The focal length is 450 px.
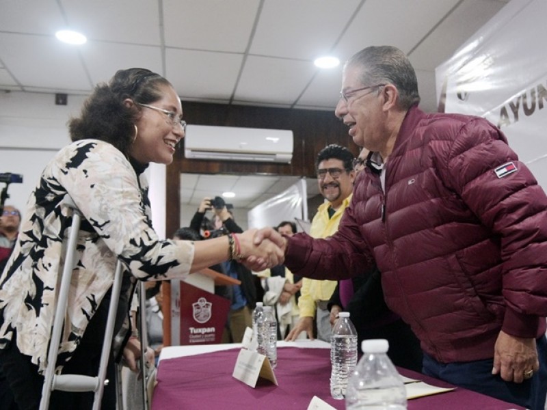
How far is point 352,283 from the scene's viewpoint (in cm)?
188

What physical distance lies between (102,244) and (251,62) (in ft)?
9.31

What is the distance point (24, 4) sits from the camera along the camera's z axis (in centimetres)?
278

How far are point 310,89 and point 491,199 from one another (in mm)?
3307

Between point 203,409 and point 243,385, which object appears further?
point 243,385

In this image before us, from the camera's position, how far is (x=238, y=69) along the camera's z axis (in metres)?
3.71

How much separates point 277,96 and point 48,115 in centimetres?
221

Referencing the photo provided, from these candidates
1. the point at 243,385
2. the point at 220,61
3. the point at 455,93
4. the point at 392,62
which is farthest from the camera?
the point at 220,61

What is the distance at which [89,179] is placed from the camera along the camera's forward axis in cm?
98

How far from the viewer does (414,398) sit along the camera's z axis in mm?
897

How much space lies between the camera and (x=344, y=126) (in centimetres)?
473

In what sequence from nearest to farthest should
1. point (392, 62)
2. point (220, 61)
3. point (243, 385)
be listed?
point (243, 385)
point (392, 62)
point (220, 61)

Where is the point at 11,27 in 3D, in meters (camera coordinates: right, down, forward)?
(-1.80, -1.21, 3.05)

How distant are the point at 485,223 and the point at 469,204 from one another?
55mm

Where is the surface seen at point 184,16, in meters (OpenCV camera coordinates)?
(-0.58, -1.24, 2.93)

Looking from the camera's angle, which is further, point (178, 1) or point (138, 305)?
point (178, 1)

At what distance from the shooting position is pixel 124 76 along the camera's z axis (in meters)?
1.29

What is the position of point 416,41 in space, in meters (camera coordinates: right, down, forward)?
(1.06, -1.22, 3.31)

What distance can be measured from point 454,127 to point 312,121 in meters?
3.63

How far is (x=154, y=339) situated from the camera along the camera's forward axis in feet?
10.3

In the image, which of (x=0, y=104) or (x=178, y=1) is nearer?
(x=178, y=1)

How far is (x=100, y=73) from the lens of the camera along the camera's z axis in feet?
12.3

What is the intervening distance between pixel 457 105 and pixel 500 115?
341 millimetres
